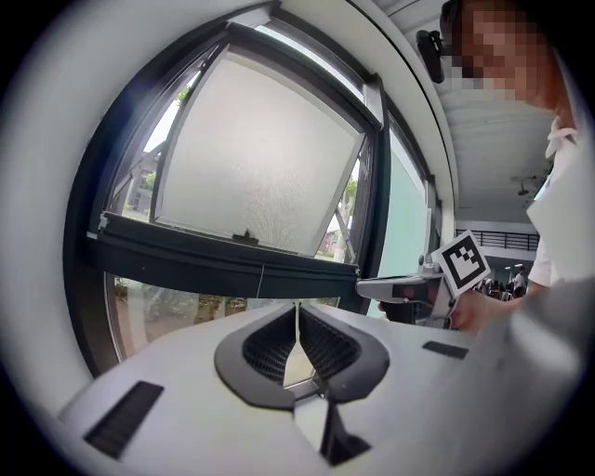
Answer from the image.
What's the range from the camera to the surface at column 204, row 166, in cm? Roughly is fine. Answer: The camera is 46 cm from the surface at column 204, row 166.
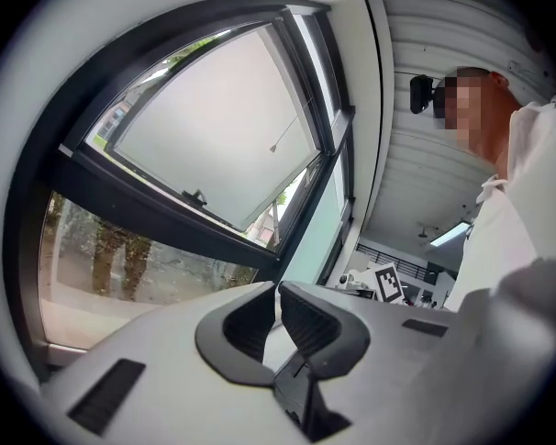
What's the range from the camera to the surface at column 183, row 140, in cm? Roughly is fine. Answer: The camera is 43 cm from the surface at column 183, row 140.
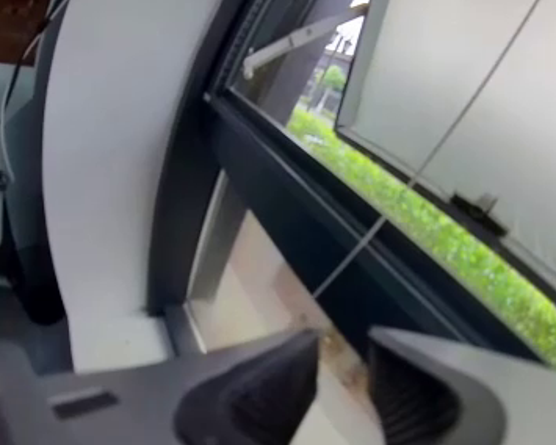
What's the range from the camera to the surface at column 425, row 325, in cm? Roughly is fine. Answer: The camera is 12 cm from the surface at column 425, row 325.
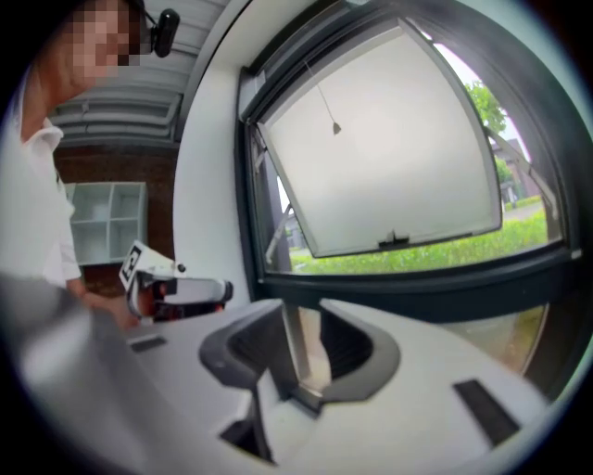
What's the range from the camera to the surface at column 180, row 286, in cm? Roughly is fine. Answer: The camera is 12 cm from the surface at column 180, row 286.
